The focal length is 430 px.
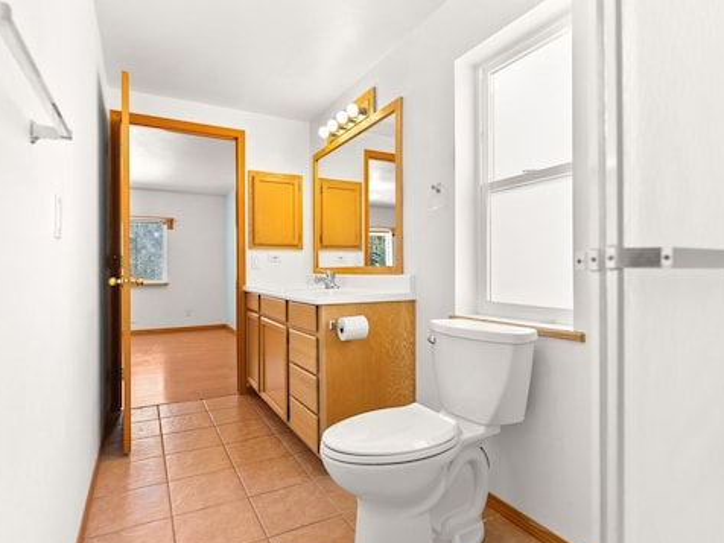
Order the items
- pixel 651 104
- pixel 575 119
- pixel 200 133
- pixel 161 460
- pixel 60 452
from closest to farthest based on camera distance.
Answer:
1. pixel 651 104
2. pixel 60 452
3. pixel 575 119
4. pixel 161 460
5. pixel 200 133

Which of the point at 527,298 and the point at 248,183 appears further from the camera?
the point at 248,183

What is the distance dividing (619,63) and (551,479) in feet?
4.90

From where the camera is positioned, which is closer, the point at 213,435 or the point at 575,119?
the point at 575,119

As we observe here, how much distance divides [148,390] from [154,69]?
243cm

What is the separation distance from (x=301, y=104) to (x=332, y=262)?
1.23m

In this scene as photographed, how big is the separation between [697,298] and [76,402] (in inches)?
72.5

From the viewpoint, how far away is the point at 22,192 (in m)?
0.89

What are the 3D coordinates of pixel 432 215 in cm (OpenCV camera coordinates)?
(35, -28, 216)

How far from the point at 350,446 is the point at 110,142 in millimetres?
2749

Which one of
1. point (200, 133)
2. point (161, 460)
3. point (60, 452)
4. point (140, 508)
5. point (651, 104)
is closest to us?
point (651, 104)

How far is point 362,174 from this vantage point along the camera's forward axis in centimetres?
280

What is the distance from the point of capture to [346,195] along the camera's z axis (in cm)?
304

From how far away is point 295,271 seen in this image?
3.60 metres

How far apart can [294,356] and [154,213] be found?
5.36 m

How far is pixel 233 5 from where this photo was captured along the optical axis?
6.87 feet

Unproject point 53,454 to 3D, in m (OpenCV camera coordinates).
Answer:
(-0.84, 0.50, 1.16)

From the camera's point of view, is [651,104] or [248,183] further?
[248,183]

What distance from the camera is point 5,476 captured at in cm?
75

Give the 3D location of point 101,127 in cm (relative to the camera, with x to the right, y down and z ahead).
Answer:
(-154, -85, 255)

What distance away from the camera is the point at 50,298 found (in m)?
1.15

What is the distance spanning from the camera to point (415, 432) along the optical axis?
4.71 feet

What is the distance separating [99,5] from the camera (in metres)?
2.09
